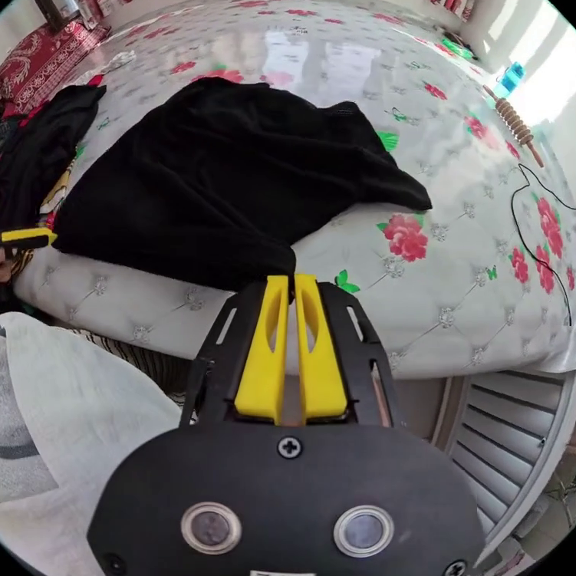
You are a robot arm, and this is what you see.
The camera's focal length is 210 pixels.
the spot at pixel (380, 281) camera depth: 367 mm
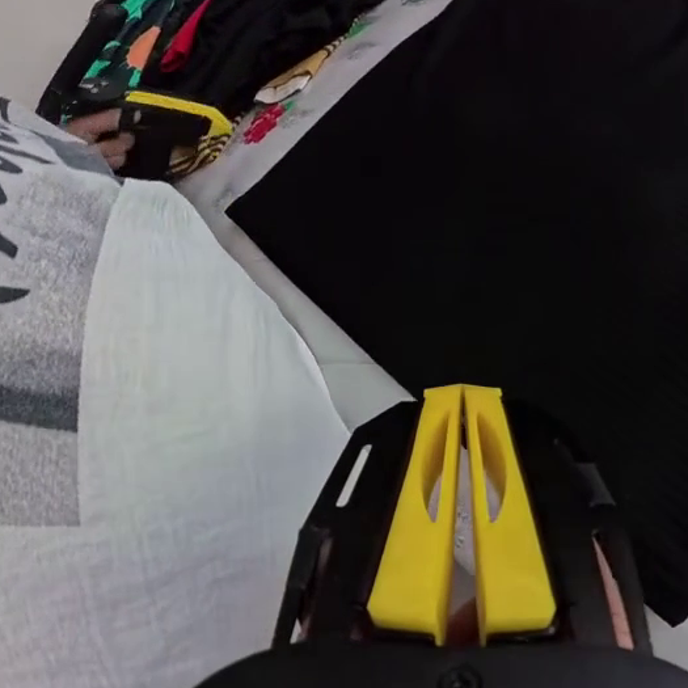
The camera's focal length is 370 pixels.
the spot at pixel (507, 387) camera depth: 272 mm
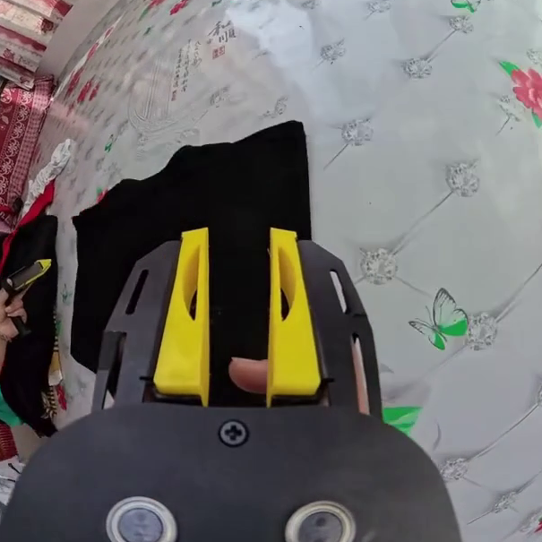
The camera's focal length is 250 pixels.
the spot at pixel (23, 160) camera depth: 1225 mm
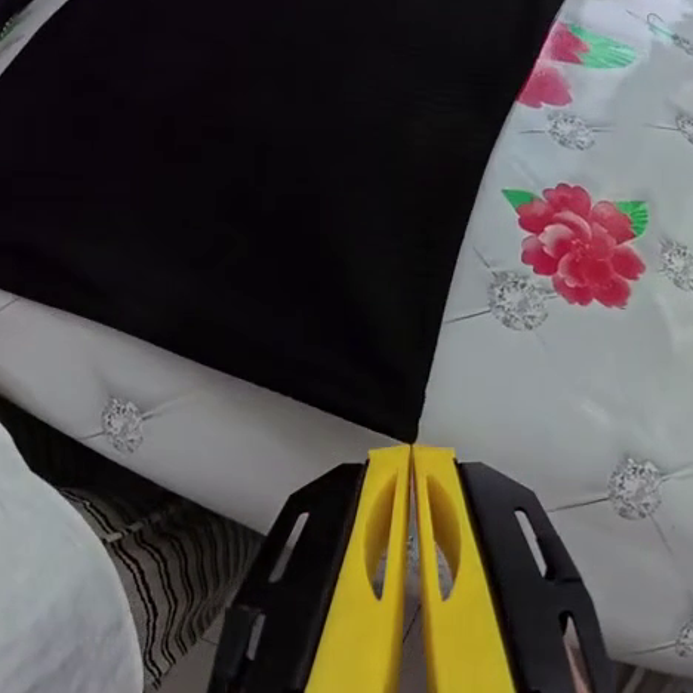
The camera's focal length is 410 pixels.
the spot at pixel (464, 299) camera depth: 268 mm
